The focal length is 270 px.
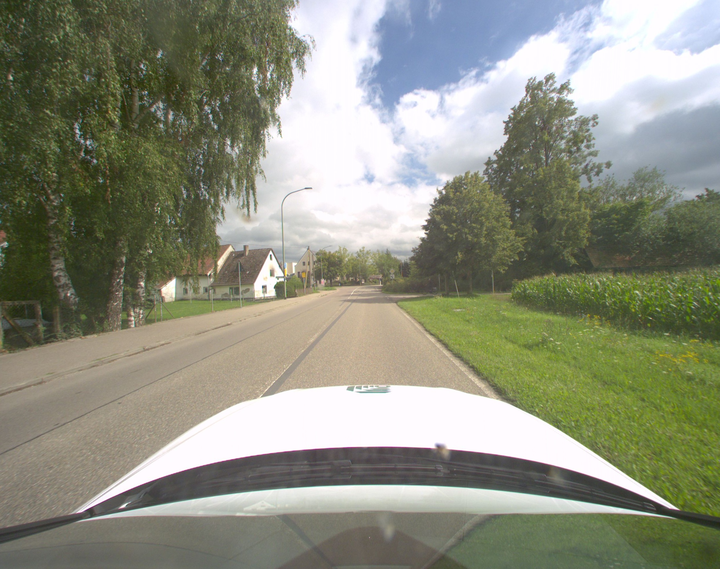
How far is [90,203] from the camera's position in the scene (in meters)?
6.78

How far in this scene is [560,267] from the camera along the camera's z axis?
3267 centimetres

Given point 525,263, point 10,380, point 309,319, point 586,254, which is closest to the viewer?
point 10,380

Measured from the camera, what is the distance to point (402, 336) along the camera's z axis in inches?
301

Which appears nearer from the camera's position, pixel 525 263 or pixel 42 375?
pixel 42 375

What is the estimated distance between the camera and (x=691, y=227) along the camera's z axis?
23.7 meters

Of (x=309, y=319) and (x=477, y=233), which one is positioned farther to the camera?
(x=477, y=233)

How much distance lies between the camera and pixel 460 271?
20010mm

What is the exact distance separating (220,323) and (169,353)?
4330mm

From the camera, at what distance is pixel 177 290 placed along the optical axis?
39243 mm

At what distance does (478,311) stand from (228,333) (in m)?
10.1

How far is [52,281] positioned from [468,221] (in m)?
22.0

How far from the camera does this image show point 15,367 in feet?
16.9

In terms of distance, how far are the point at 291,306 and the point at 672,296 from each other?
18.2m

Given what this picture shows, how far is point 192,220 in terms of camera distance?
12.6 metres

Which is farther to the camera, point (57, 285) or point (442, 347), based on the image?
point (57, 285)

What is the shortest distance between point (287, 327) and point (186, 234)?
25.7 feet

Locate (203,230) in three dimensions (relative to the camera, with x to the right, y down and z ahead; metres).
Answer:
(-8.02, -2.59, 13.38)

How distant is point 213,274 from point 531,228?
1291 inches

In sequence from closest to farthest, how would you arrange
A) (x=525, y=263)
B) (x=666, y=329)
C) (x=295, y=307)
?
(x=666, y=329), (x=295, y=307), (x=525, y=263)

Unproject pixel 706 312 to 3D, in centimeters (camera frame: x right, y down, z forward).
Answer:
(842, 71, 664)

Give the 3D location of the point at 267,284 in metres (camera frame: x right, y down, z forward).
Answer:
(-14.25, 0.23, 39.23)

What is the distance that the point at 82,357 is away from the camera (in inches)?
227
